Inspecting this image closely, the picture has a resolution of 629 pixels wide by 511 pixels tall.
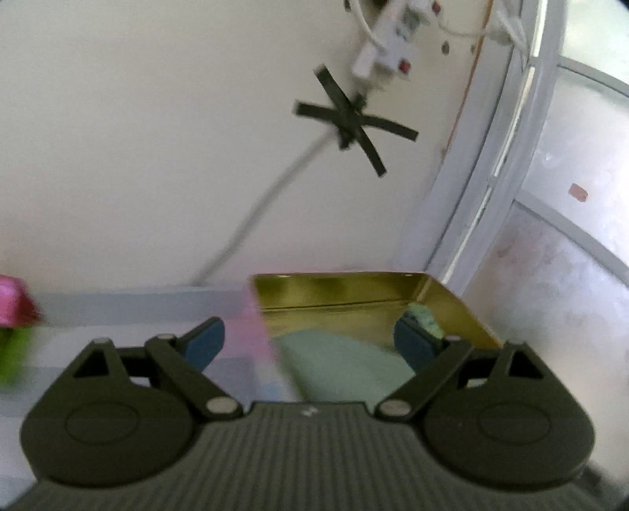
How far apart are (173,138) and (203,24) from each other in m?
0.13

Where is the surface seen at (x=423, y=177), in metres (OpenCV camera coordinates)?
(0.217, -0.154, 0.518)

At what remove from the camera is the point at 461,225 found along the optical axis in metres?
0.53

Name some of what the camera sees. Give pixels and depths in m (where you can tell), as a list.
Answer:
- gold-lined tin box (337, 291): 0.380 m
- pale green pouch (337, 365)

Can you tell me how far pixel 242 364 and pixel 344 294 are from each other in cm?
16.7

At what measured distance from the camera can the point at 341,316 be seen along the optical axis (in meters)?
0.39

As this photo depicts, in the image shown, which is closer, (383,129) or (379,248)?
(383,129)

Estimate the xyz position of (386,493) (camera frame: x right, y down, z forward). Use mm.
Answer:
(12, 38, 35)

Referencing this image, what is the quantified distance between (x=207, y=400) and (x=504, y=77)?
66.6 centimetres

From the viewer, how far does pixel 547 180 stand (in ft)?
1.22

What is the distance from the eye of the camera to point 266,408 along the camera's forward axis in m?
0.06

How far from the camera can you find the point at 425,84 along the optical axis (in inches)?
15.76

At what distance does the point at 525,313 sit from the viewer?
1.371ft

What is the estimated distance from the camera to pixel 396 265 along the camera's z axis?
618 mm

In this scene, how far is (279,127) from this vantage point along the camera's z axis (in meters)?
0.33

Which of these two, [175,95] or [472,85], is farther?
[472,85]

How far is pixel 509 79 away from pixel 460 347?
0.60 m

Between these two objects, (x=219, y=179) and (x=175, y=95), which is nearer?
(x=175, y=95)
